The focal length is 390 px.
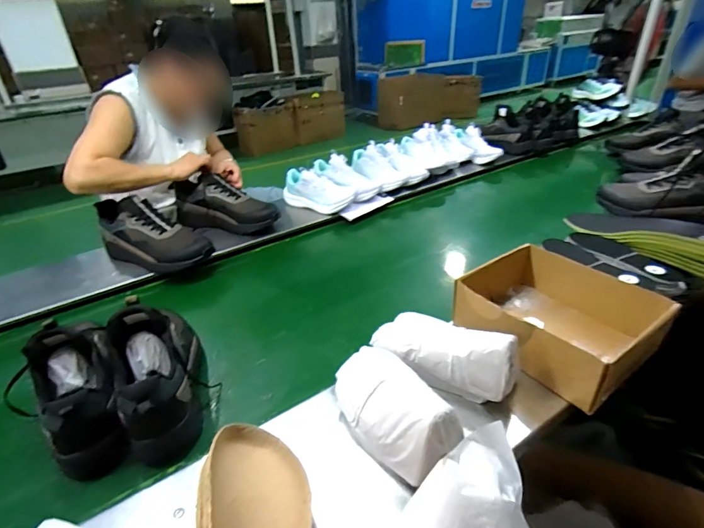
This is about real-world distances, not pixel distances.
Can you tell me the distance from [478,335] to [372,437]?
21.3 centimetres

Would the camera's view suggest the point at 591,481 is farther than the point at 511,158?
No

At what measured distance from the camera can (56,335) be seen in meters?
0.576

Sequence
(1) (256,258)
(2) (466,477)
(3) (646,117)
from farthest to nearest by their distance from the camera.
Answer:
(3) (646,117), (1) (256,258), (2) (466,477)

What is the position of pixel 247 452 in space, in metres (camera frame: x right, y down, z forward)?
(-0.133, 0.241, 0.500)

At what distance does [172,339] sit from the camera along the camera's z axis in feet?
2.026

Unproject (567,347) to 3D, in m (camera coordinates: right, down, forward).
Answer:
(0.301, 0.116, 0.547)

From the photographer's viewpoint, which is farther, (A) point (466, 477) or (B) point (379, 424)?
(B) point (379, 424)

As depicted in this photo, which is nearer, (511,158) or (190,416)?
(190,416)

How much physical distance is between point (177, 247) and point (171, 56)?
499 millimetres

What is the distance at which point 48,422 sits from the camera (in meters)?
0.501

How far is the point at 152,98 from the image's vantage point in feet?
3.302

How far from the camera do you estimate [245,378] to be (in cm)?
69.3

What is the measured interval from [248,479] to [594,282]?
0.638m

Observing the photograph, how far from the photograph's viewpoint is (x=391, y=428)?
0.490m

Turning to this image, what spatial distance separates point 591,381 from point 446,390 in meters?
0.194

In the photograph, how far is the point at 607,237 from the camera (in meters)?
0.796

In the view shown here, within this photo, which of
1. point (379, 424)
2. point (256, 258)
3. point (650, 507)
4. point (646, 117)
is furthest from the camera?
point (646, 117)

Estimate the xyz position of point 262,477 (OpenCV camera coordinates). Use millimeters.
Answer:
(-109, 260, 476)

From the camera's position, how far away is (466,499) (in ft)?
0.854

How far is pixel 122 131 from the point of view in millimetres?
960

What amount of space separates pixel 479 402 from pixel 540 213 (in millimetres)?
988

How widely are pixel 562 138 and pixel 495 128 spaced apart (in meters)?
0.297
